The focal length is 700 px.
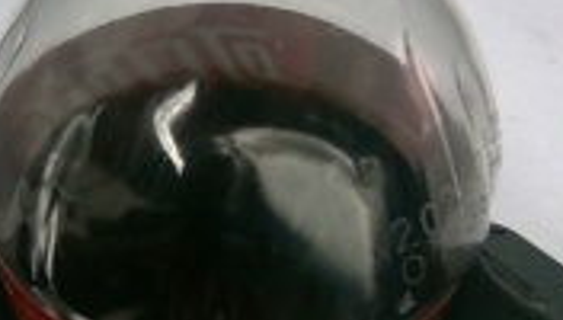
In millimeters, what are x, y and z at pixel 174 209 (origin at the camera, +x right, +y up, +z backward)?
(-11, -5, -69)

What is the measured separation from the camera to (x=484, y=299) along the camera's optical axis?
0.309 ft

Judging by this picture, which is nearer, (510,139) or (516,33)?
(510,139)

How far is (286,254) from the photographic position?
0.232ft

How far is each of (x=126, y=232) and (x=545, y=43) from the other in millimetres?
258

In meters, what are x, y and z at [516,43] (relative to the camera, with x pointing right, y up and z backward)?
(0.089, 0.044, -0.293)

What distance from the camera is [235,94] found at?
0.070 meters

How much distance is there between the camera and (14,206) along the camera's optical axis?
0.073m

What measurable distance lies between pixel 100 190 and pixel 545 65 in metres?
0.248

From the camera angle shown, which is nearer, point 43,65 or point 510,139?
point 43,65

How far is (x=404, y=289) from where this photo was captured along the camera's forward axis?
0.078m

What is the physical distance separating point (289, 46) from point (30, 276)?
0.037 m

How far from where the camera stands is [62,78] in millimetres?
73

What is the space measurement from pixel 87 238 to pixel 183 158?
1.3 centimetres

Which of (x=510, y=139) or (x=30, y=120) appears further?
(x=510, y=139)

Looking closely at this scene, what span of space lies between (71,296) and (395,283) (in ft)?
0.113

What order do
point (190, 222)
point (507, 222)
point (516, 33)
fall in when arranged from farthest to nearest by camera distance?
point (516, 33) → point (507, 222) → point (190, 222)

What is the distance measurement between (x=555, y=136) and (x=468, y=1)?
0.248 feet

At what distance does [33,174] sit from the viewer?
0.072m

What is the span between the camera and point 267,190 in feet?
0.229

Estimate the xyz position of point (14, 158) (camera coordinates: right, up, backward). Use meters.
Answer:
(-0.030, 0.000, -0.074)

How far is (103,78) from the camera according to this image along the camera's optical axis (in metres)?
0.071

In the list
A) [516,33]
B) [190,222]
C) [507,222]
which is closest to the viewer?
[190,222]
